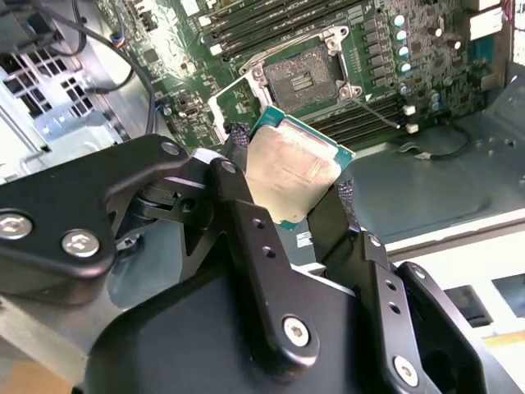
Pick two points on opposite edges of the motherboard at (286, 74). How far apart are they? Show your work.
Actual size ≈ 30.6 cm
Edges: (148, 74), (490, 74)
Size in the image = 490 − 148 = 342 px
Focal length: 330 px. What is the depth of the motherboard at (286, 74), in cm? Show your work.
Distance from the camera = focal length × actual size ÷ size in the image = 330 × 30.6 ÷ 342 = 29.5 cm
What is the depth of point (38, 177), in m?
0.069
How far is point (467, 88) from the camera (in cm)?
30.7
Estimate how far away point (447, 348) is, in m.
0.090
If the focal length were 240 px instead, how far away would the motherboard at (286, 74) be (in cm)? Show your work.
Distance from the camera = focal length × actual size ÷ size in the image = 240 × 30.6 ÷ 342 = 21.5 cm
